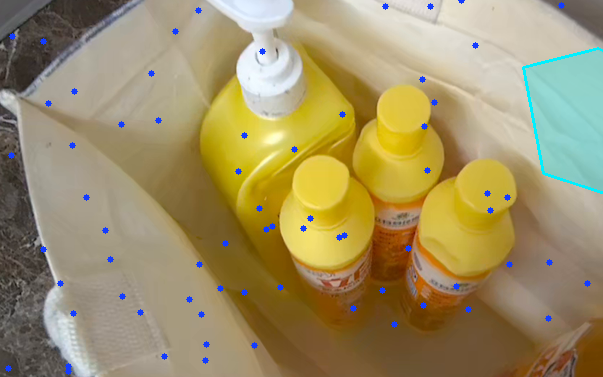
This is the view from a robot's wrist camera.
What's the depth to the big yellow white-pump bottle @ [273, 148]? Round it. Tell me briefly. Approximately 27 centimeters.
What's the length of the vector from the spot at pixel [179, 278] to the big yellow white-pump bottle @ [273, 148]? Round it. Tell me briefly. 8 centimeters or so.
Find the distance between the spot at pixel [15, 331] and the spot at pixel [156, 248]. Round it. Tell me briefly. Estimated: 32 centimeters.
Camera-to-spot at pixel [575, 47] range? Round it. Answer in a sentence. It's about 19 centimeters away.
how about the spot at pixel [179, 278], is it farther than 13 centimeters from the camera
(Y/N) Y
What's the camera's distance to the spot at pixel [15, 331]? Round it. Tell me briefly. Around 47 centimeters.
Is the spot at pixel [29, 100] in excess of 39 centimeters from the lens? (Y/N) N
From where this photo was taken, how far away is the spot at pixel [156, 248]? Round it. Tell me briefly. Somewhere near 24 centimeters.
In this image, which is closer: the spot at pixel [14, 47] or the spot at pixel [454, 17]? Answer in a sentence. The spot at pixel [454, 17] is the nearer one.
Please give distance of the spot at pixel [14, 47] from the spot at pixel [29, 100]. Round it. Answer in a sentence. It's about 47 centimeters.
